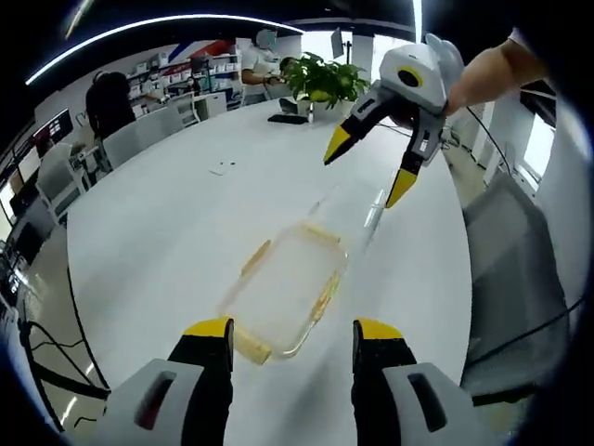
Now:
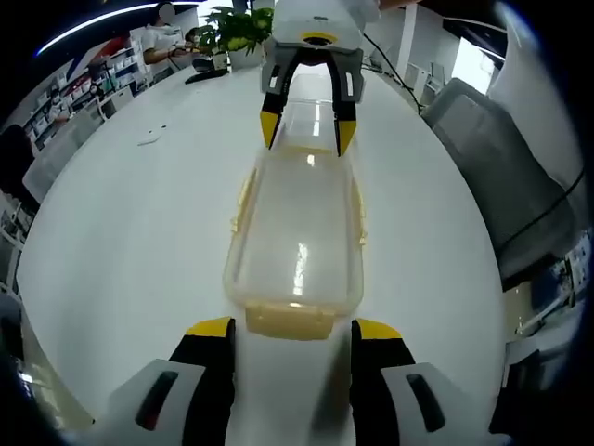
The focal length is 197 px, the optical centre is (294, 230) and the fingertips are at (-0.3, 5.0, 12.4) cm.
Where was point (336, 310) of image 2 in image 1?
[270, 349]
